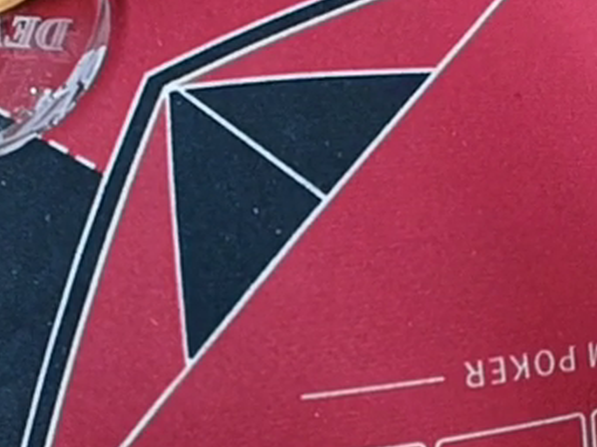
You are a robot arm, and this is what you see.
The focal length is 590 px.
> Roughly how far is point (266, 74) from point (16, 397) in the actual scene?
Estimated: 9 cm.
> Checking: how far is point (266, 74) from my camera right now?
It's roughly 13 cm from the lens.
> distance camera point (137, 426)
About 11 cm from the camera.
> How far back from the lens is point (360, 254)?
Its depth is about 12 cm.
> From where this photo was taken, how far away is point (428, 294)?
That's 12 cm.
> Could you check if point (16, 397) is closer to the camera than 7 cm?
No
